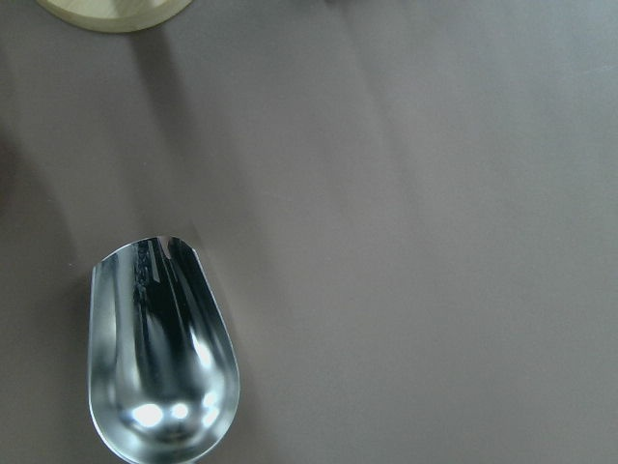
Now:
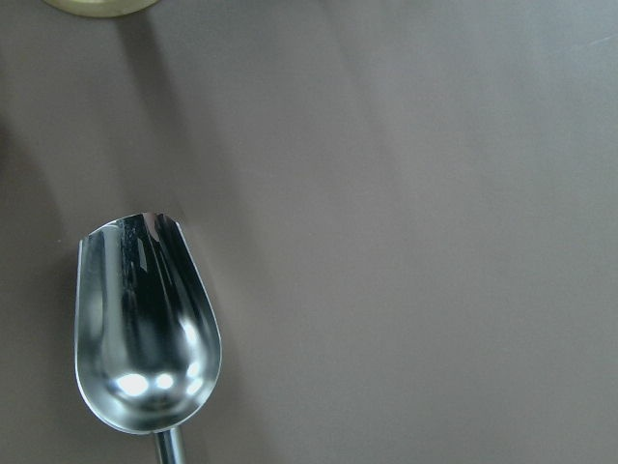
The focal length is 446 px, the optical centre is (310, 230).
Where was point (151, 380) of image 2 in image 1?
[166, 410]
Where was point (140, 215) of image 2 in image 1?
[154, 238]
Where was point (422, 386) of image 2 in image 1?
[441, 413]
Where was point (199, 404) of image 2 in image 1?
[217, 437]
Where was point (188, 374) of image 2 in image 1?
[204, 403]
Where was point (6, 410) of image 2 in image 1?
[16, 436]
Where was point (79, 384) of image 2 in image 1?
[93, 416]
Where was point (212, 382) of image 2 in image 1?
[230, 413]
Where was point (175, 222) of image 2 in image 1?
[191, 248]
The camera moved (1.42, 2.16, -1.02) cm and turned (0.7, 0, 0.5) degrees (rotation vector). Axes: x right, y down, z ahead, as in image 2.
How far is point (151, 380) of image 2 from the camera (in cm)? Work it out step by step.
Match in image 1: (166, 410)
Lens distortion: small
Without the rotation = (166, 410) rotated by (-0.7, 0, -0.5) degrees = (167, 418)
Parallax in y = 418 − 380 = 38 px
Pixels from centre = 418 − 230 = 188 px
Depth = (focal length × move down − pixels from centre × move ahead) / parallax = (446 × 2.16 − 188 × (-1.02)) / 38 = (963.36 − (-191.76)) / 38 = 1155.12 / 38 = 30.4 cm
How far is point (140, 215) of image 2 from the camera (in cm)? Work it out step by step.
Match in image 1: (154, 238)
Lens distortion: small
Without the rotation = (154, 238) rotated by (-0.7, 0, -0.5) degrees = (154, 245)
Parallax in y = 245 − 215 = 30 px
Pixels from centre = 245 − 230 = 15 px
Depth = (focal length × move down − pixels from centre × move ahead) / parallax = (446 × 2.16 − 15 × (-1.02)) / 30 = (963.36 − (-15.3)) / 30 = 978.66 / 30 = 32.6 cm
